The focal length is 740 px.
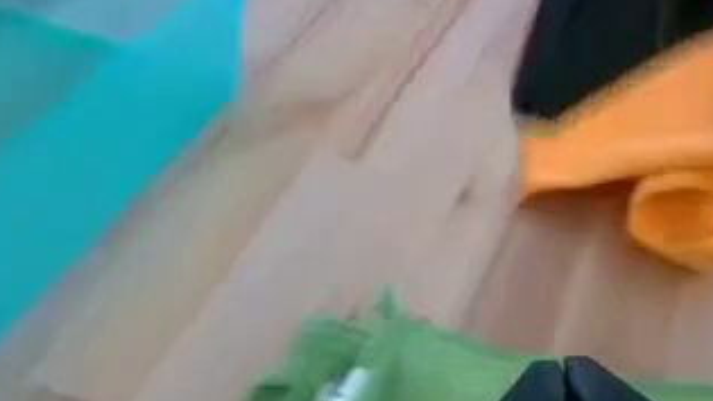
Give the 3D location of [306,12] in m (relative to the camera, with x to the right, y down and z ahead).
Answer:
(-0.027, -0.111, 0.458)

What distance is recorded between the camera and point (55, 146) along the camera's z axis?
27.6 cm

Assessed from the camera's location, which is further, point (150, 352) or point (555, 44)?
point (150, 352)

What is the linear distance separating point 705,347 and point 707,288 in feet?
0.108

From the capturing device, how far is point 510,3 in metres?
0.472

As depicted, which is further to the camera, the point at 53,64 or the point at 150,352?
the point at 53,64

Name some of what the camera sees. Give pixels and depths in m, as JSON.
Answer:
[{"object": "cloth", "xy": [460, 397], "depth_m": 0.262}]

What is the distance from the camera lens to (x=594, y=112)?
0.359m

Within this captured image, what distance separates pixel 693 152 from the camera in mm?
305

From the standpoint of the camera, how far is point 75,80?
1.327 ft

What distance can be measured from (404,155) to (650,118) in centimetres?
12.0

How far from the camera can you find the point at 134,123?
0.316 m

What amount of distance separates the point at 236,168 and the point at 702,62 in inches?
9.16

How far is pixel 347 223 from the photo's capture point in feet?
1.082

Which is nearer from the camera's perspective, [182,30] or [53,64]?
[182,30]

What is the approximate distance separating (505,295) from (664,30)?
14.6 cm

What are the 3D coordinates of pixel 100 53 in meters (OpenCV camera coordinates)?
(-0.130, -0.076, 0.419)

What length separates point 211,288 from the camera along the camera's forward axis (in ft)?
0.996
